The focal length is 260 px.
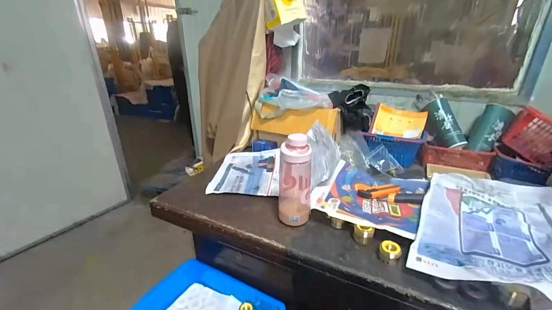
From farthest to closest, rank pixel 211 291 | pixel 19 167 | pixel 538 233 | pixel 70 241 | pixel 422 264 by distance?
pixel 70 241, pixel 19 167, pixel 211 291, pixel 538 233, pixel 422 264

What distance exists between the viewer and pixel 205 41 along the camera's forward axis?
1.052 metres

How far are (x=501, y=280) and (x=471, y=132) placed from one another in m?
0.610

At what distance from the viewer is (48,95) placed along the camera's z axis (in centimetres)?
165.4

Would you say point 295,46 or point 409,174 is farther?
point 295,46

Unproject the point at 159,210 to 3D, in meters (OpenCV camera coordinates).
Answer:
(-0.313, 0.149, 0.700)

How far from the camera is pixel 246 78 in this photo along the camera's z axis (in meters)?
1.000

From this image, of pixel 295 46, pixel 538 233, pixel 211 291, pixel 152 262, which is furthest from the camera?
pixel 152 262

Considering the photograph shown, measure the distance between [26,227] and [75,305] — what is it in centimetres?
56.2

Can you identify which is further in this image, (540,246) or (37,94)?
(37,94)

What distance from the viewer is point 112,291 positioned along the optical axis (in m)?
1.786

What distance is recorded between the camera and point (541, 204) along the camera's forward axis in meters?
0.610

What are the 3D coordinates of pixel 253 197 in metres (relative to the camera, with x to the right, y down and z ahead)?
(-0.062, 0.119, 0.729)

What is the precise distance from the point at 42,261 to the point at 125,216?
22.36 inches

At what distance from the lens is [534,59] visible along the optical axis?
0.767 metres

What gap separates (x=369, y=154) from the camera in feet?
2.911

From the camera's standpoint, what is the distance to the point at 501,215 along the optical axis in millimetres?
578

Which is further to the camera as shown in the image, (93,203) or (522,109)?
(93,203)

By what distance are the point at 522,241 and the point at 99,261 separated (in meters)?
2.232

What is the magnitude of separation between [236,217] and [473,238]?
51.7 cm

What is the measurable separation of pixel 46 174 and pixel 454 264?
85.66 inches

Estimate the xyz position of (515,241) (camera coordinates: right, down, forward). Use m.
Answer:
(0.477, 0.172, 0.517)

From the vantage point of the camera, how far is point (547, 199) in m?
0.615
